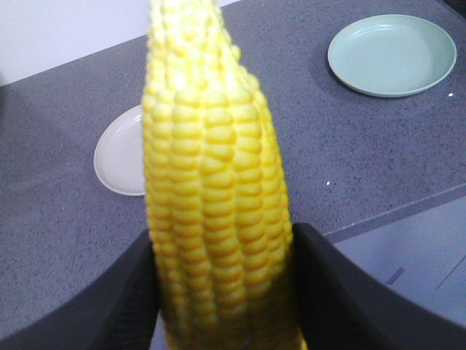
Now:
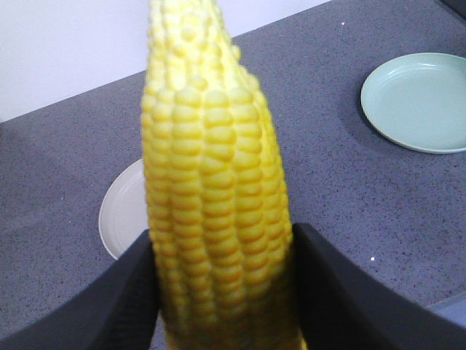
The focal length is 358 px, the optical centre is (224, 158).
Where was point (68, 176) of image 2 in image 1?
[67, 126]
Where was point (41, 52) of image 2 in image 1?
[44, 17]
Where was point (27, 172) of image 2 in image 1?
[30, 124]
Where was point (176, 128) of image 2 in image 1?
moved
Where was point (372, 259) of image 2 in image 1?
[328, 182]
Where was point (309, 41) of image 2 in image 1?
[288, 9]
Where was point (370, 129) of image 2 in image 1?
[335, 81]
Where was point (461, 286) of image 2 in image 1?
[402, 201]
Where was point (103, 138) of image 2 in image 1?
[99, 95]
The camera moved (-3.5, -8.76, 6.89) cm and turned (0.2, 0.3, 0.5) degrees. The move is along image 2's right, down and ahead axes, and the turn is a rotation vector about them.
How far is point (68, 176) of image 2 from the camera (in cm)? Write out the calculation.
Match in image 1: (67, 126)
Lens distortion: small
With the camera's turn undone = (67, 126) rotated by (-0.2, -0.3, -0.5) degrees = (65, 129)
Shift in y = 129 - 176 = -47 px
Pixels from centre = 129 - 158 = -29 px
Depth = (focal length · move down - pixels from centre · move ahead) / shift = (358 · (-8.76) - (-29) · 6.89) / (-47) = (-3136.08 - (-199.81)) / (-47) = -2936.27 / (-47) = 62.5 cm
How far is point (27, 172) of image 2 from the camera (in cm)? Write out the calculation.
Match in image 1: (30, 124)
Lens distortion: small
With the camera's turn undone = (30, 124) rotated by (-0.2, -0.3, -0.5) degrees = (27, 127)
Shift in y = 127 - 172 = -45 px
Pixels from centre = 127 - 158 = -31 px
Depth = (focal length · move down - pixels from centre · move ahead) / shift = (358 · (-8.76) - (-31) · 6.89) / (-45) = (-3136.08 - (-213.59)) / (-45) = -2922.49 / (-45) = 64.9 cm
